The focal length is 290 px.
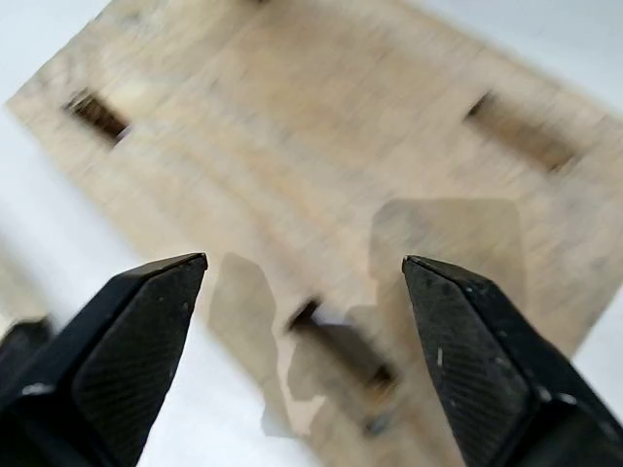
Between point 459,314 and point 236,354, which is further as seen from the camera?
point 236,354

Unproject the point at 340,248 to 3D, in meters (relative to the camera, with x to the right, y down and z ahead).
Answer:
(0.010, 0.000, 0.110)

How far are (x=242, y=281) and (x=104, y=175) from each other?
78 millimetres

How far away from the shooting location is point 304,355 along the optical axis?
0.102 meters

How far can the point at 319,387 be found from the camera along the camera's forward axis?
99mm

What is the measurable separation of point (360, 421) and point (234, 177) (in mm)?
101

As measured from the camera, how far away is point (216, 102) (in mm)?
130

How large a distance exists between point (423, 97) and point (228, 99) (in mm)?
84

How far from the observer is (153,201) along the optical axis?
0.123 metres

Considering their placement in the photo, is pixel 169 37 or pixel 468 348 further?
pixel 169 37

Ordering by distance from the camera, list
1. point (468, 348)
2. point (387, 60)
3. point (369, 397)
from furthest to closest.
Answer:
point (387, 60) > point (369, 397) > point (468, 348)

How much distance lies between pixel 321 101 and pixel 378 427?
0.406 ft

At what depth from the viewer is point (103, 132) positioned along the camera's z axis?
132 millimetres

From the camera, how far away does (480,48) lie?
12.6cm

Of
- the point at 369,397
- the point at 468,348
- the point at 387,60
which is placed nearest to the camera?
the point at 468,348

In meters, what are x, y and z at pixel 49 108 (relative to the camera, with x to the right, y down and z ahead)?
(-0.131, -0.070, 0.144)

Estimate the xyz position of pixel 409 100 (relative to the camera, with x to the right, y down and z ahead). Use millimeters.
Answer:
(40, -62, 122)

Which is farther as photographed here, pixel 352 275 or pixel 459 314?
pixel 352 275

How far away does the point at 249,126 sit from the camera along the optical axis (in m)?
0.126

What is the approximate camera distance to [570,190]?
0.104m

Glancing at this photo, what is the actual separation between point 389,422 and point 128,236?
11.8 cm

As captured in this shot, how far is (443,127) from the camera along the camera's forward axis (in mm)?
116

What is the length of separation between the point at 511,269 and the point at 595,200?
39mm
